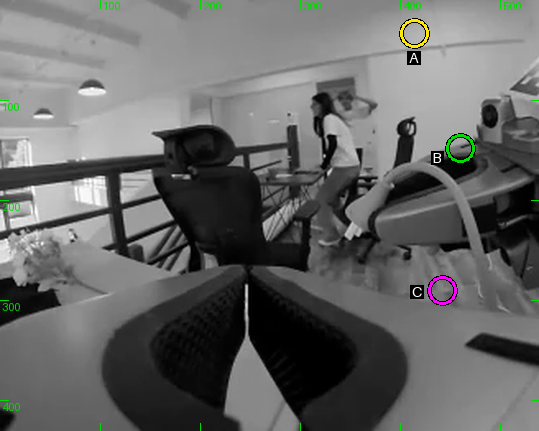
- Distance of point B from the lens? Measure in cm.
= 18
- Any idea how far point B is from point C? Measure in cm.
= 185
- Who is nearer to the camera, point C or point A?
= point C
